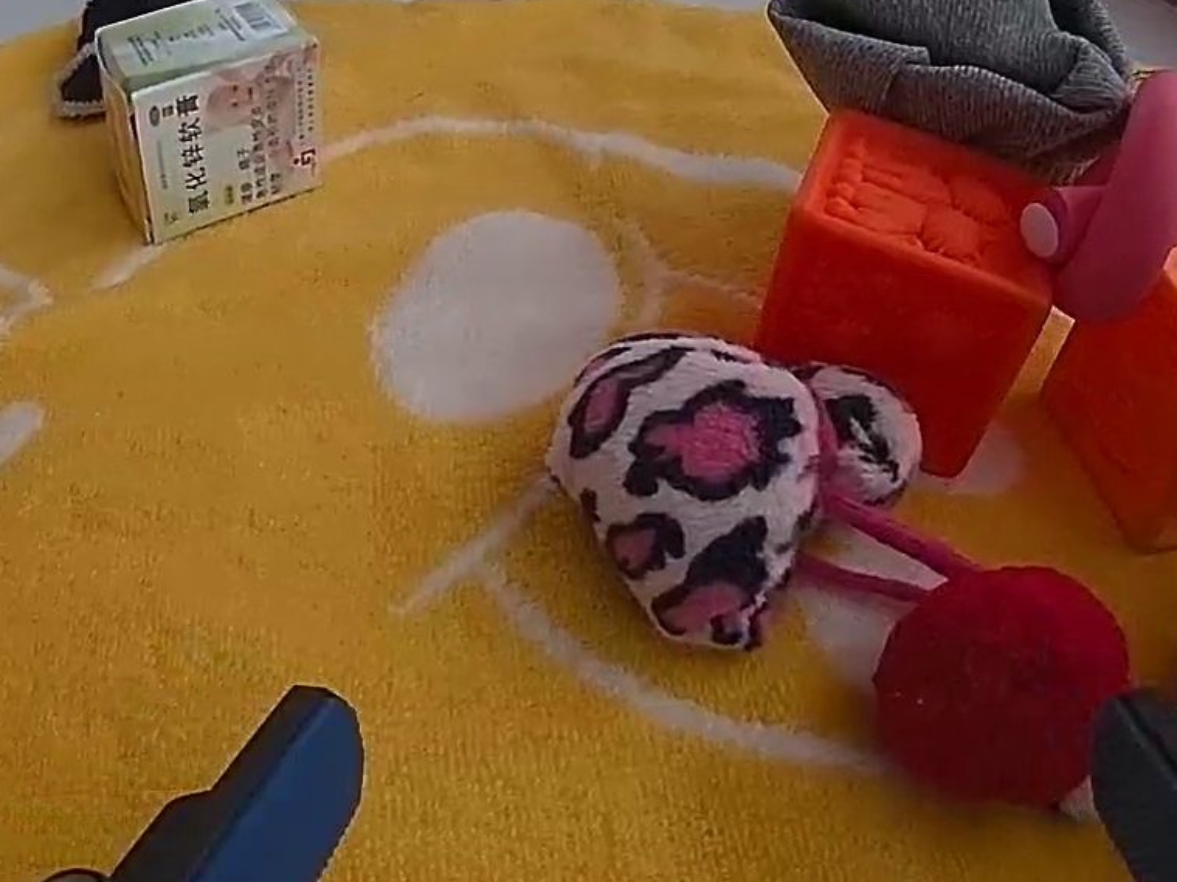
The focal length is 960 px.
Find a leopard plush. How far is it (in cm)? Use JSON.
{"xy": [692, 476], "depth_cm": 14.8}
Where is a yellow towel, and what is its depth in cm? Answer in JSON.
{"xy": [87, 513], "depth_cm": 15.3}
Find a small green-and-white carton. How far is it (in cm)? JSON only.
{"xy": [213, 127], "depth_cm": 19.7}
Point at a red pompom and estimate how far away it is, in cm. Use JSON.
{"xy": [997, 678], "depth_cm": 13.6}
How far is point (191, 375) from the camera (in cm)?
18.1
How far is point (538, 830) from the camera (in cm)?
13.6
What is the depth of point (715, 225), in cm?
25.0
